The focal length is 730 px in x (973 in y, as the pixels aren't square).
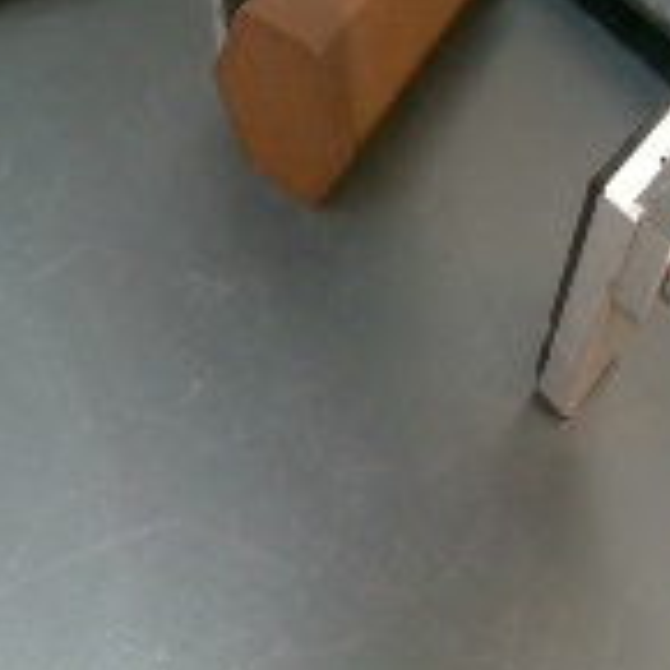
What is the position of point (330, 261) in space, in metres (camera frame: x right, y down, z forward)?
(-0.001, -0.011, 0.142)

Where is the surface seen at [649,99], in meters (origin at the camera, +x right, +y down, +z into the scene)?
(0.077, -0.043, 0.174)

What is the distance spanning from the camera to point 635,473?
123 millimetres

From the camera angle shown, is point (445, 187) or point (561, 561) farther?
point (445, 187)

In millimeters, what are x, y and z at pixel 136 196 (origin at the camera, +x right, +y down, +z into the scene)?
(-40, -21, 147)

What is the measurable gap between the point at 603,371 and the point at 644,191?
0.106 ft

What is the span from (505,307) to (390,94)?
0.130ft

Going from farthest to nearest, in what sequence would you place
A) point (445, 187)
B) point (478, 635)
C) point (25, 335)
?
point (445, 187) > point (25, 335) > point (478, 635)

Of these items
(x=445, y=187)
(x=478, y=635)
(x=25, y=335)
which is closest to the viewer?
(x=478, y=635)

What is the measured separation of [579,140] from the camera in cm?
16.5

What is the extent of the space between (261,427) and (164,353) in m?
0.02

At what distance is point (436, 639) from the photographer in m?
0.11

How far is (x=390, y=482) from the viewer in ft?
0.39

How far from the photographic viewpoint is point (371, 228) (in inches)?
5.80

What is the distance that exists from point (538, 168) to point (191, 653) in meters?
0.11

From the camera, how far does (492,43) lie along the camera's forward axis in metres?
0.18

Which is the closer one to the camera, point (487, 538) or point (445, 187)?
point (487, 538)

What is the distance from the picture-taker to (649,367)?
5.29 inches

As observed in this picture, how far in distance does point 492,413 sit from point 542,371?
0.01m

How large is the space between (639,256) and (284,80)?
67 mm

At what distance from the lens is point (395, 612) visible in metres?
0.11

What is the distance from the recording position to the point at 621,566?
114mm

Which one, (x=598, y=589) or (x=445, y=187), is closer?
(x=598, y=589)
